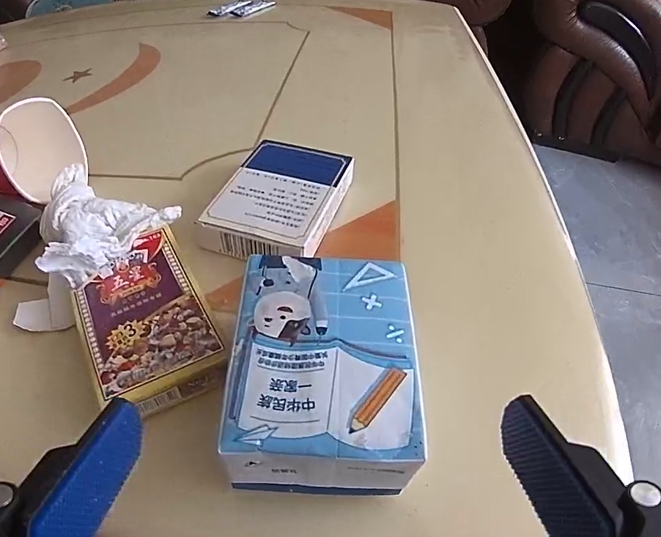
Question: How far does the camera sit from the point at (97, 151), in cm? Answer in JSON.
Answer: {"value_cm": 30.6}

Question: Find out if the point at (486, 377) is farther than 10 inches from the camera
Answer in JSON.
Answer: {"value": false}

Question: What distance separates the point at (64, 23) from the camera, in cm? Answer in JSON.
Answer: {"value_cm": 59.5}

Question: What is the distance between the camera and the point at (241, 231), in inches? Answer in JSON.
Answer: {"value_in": 8.7}

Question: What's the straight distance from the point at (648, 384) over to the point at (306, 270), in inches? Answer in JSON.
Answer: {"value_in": 33.4}

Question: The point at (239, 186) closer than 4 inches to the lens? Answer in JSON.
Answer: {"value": false}

